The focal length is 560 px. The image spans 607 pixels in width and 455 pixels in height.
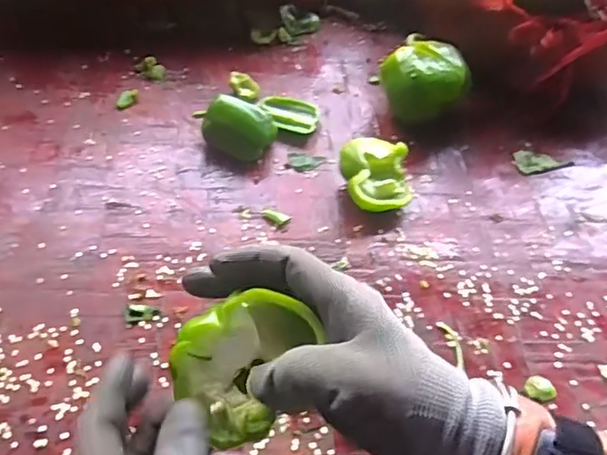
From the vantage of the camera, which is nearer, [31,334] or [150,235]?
[31,334]

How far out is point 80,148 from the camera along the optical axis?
0.57 metres

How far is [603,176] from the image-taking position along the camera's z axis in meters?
0.64

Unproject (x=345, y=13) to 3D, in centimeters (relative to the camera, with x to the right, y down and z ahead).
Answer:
(5.7, -29.3, 77.3)

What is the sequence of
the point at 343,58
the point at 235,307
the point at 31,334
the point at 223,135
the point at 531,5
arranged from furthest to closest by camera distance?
the point at 343,58 > the point at 531,5 > the point at 223,135 > the point at 31,334 > the point at 235,307

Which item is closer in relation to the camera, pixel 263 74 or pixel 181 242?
pixel 181 242

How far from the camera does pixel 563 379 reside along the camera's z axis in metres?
0.47

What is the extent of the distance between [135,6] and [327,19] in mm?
257

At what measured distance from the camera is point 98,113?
60.9 cm

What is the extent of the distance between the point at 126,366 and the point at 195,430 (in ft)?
0.20

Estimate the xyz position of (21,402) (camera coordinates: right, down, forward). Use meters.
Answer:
(-0.216, 0.134, 0.415)

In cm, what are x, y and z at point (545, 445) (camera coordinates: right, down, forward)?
(10.9, 9.9, 26.0)

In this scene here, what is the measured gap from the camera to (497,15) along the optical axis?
2.067ft

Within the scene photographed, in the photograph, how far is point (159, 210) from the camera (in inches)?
21.23

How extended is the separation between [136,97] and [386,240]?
0.33 meters

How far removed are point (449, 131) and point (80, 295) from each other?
43.4 centimetres

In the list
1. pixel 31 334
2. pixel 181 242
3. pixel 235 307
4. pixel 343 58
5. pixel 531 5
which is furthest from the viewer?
pixel 343 58

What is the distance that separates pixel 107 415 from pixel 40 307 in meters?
0.22

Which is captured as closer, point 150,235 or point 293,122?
point 150,235

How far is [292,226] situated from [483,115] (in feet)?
0.91

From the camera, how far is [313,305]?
11.28 inches

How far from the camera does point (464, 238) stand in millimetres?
556

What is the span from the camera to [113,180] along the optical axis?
555mm
